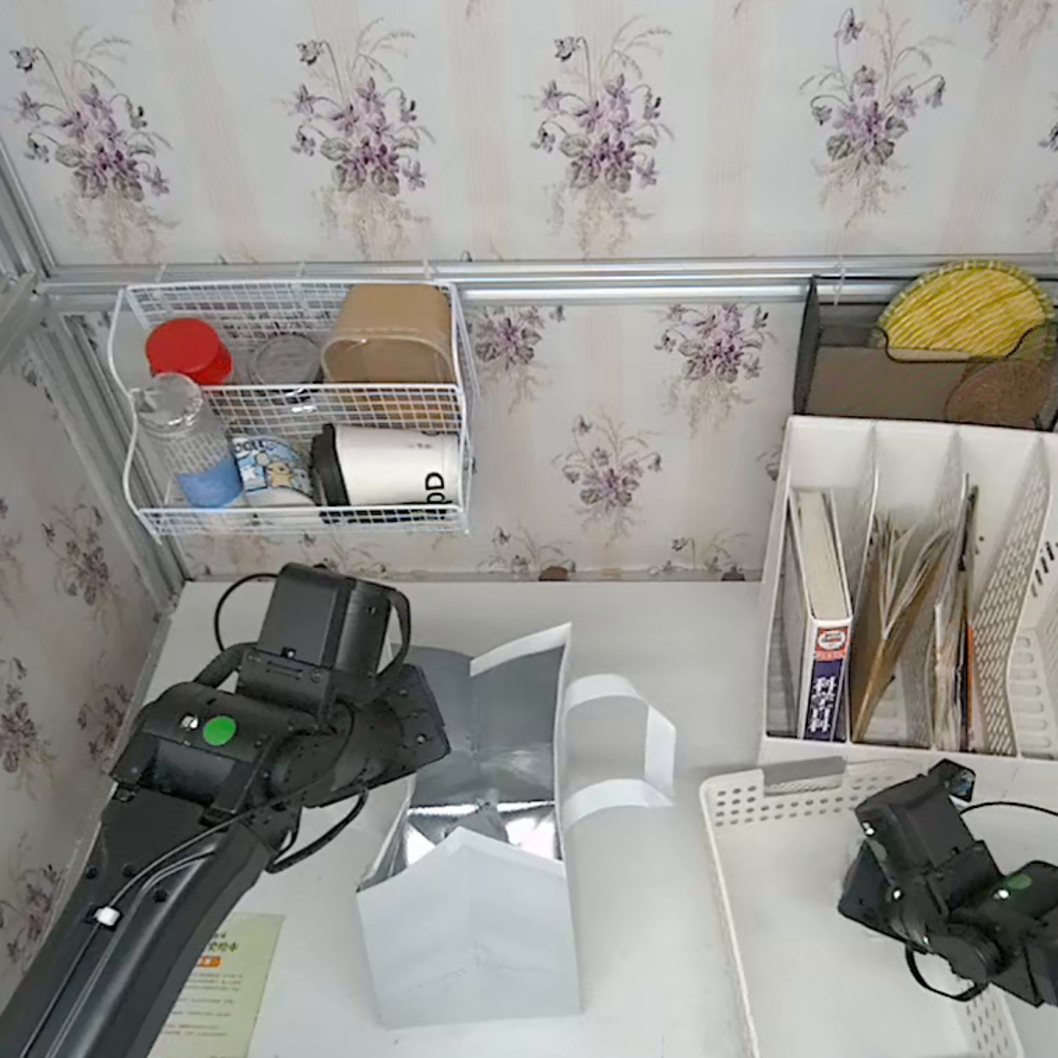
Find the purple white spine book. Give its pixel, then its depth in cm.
(820, 550), 90.8 cm
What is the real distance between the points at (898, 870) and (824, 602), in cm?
25.3
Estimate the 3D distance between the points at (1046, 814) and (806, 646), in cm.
23.3
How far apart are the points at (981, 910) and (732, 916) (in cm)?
26.4
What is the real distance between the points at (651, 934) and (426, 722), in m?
0.385
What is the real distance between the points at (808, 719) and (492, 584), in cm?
47.7
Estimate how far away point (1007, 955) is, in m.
0.621
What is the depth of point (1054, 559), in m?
1.089
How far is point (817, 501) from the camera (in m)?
0.947
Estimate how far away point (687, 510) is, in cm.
119.6
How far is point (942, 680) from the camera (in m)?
0.897
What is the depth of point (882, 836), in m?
0.708
